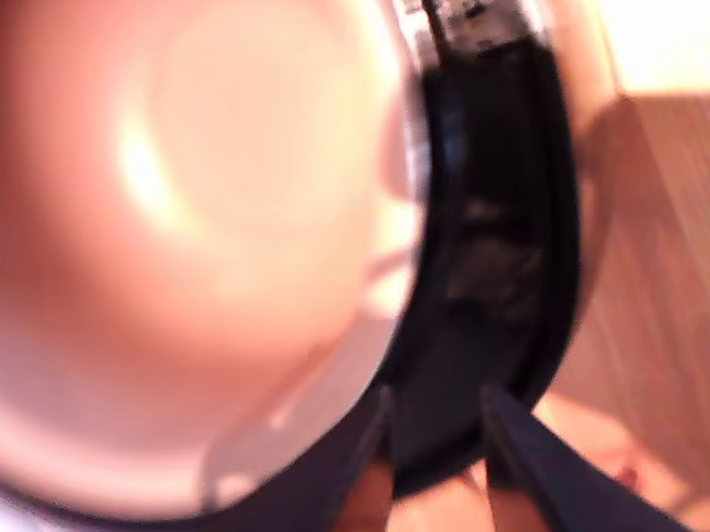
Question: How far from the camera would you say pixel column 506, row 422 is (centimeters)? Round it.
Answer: 11 cm

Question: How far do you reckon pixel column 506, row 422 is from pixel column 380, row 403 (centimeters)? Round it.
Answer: 2 cm

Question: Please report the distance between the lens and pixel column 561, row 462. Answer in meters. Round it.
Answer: 0.09 m

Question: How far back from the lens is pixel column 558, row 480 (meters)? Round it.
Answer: 0.09 m

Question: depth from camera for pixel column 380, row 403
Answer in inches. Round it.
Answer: 5 in

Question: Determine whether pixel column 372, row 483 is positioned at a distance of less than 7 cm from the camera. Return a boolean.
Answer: False

